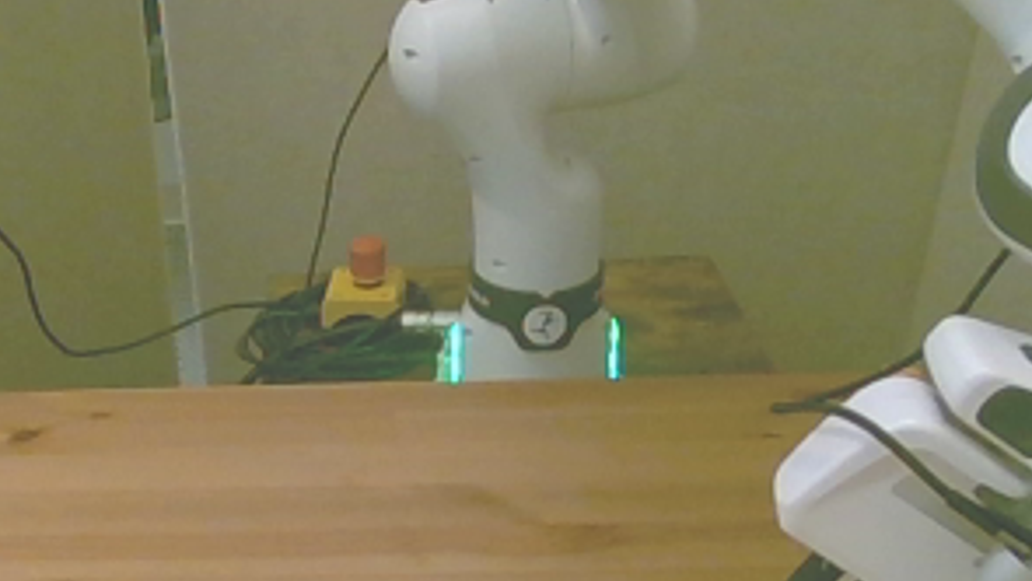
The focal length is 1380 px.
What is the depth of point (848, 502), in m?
0.551
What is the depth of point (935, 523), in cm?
54.8
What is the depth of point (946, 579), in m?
0.557
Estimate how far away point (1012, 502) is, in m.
0.536
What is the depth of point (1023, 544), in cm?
54.6
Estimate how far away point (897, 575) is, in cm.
56.0
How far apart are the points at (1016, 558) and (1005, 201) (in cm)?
14.0
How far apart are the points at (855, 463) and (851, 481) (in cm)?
1.0
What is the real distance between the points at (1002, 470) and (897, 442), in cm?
3.9
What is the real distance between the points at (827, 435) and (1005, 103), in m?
0.148
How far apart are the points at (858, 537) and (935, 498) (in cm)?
3.2
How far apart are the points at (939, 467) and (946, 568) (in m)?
0.044
